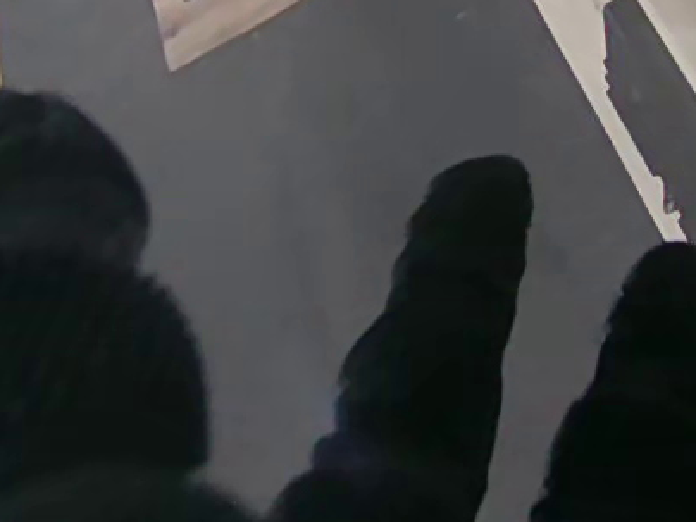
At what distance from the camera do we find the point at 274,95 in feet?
2.192

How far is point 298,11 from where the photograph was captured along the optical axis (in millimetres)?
683

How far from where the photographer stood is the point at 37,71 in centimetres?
76.1

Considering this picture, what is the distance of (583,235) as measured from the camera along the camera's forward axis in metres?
0.548

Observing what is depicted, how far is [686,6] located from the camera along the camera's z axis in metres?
0.546

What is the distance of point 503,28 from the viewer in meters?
0.610

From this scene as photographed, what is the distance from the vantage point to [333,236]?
618 millimetres

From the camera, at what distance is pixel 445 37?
0.628 meters

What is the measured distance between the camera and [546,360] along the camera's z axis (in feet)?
1.764
